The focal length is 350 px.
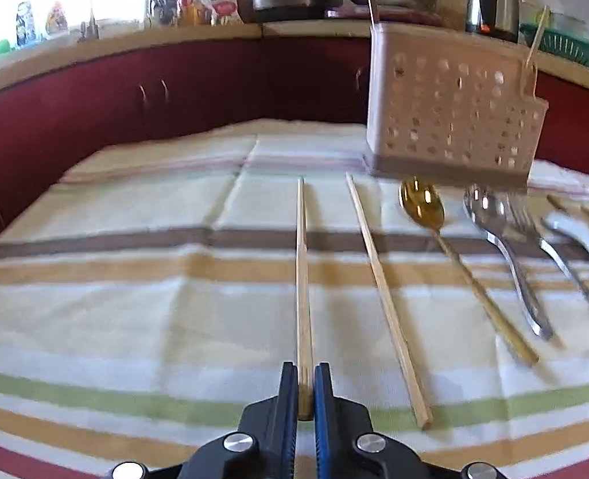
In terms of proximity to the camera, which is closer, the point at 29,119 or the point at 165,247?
the point at 165,247

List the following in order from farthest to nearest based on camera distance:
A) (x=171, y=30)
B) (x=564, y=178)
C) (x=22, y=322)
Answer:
(x=171, y=30) > (x=564, y=178) > (x=22, y=322)

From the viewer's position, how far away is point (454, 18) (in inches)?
38.70

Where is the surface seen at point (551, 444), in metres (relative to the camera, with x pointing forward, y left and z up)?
(0.104, -0.113, -0.085)

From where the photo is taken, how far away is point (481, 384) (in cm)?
13.7

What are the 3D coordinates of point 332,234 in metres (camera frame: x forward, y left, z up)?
(0.245, -0.026, 0.004)

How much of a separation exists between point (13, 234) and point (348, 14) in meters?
0.974

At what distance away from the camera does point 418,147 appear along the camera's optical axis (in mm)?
315

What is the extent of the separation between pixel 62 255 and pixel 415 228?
0.269 metres

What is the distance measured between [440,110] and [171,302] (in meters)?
0.275

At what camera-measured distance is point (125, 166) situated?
38.5 centimetres

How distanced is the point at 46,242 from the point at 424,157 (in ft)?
1.148

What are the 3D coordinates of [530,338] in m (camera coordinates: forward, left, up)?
(0.158, -0.131, -0.051)

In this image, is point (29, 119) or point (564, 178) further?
point (29, 119)

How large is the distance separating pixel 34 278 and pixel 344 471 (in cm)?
24.9

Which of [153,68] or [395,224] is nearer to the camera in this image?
[395,224]

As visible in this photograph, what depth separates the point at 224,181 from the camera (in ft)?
1.066

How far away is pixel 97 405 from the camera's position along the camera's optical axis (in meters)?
0.128

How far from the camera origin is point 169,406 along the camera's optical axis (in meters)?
0.131

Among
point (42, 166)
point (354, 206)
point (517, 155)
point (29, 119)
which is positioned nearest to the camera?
point (354, 206)

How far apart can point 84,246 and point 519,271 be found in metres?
0.315

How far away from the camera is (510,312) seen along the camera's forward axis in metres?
0.177

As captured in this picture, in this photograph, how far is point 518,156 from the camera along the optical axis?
31.0 cm
